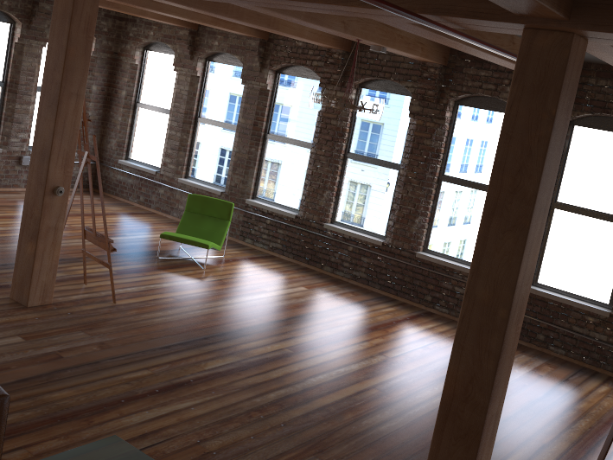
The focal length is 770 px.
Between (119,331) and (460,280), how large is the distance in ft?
15.0

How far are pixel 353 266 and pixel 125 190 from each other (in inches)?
186

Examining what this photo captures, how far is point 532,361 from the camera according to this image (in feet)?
29.0

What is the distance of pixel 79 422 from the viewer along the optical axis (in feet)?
17.2

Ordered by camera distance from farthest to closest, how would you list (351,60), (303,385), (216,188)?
(216,188) > (351,60) > (303,385)

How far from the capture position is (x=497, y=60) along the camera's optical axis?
25.0 feet

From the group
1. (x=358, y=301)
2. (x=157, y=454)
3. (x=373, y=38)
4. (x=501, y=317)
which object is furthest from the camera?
(x=358, y=301)

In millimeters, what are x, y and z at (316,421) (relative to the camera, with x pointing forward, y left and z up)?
(6088, -75, -1480)

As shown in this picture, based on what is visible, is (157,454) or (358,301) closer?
(157,454)

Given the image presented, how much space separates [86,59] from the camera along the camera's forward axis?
6.96 metres

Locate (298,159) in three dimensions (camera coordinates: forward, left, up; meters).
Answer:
(11.37, 0.12, 1.05)

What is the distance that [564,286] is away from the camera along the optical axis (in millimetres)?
9326

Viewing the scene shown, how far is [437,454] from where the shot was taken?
4.88 meters

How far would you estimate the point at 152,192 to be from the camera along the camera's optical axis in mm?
12886

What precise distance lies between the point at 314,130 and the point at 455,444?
7.01 m

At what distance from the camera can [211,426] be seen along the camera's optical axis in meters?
5.62

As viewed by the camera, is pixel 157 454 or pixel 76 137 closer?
pixel 157 454

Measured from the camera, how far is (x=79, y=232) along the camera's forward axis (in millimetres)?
10478

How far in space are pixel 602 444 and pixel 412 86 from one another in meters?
5.02

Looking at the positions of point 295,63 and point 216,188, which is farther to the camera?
point 216,188

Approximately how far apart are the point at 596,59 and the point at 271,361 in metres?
4.76

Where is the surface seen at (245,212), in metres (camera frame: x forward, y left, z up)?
(11.75, 0.93, 0.27)

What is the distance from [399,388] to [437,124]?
4.05m
